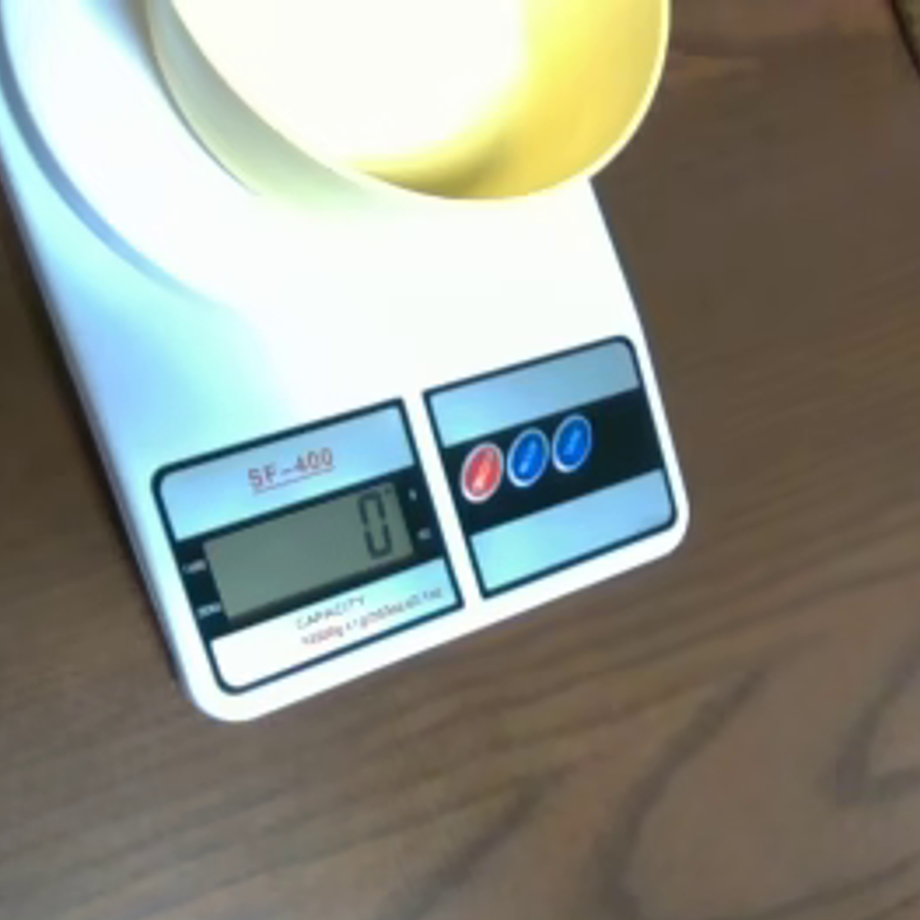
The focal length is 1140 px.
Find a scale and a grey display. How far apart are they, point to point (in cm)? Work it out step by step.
Scale: at (362, 369), depth ≈ 28.1 cm
Grey display: at (337, 540), depth ≈ 27.9 cm
Difference in the image plane ≈ 4.3 cm
Depth difference = 28.1 − 27.9 = 0.2 cm
Straight-line distance = √(difference in the image plane² + depth difference²) = √(4.3² + 0.2²) = 4.3 cm
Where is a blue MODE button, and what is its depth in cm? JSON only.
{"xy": [571, 439], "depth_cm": 30.7}
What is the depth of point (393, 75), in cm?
27.2
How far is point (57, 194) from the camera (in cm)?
25.6
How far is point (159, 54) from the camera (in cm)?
23.6
